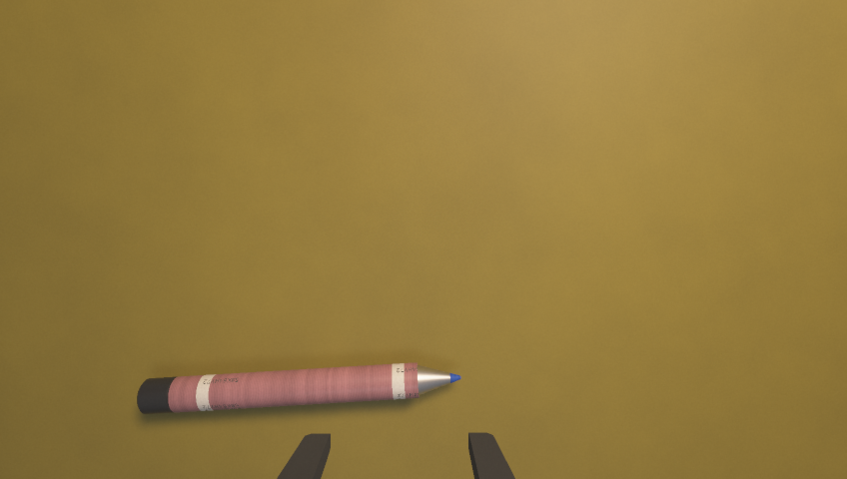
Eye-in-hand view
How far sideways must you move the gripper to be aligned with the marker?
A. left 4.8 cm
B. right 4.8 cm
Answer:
A
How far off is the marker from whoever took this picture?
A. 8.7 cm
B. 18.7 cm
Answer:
B
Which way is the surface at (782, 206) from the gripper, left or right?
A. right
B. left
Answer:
A
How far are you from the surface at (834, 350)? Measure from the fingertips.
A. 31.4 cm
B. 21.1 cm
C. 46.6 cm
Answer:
B
